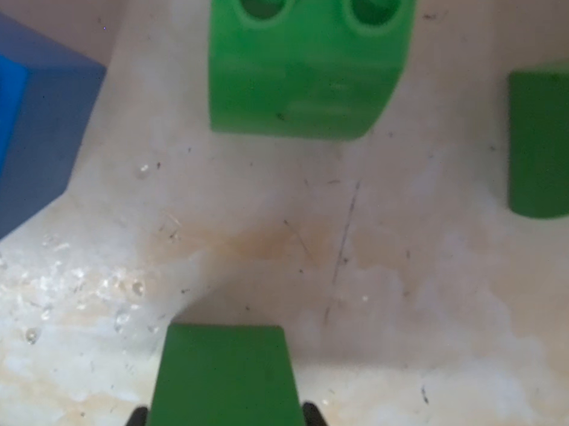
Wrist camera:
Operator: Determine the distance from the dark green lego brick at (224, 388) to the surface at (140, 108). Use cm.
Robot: 6.2 centimeters
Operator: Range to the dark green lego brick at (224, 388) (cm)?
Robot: 8.7 centimeters
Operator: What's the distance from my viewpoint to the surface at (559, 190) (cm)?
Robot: 9.3 centimeters
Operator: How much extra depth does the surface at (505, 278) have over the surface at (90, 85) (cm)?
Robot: 3.7 centimeters
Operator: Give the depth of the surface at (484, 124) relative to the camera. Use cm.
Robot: 10.4 centimeters
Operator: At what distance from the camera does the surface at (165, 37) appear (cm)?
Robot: 8.7 centimeters
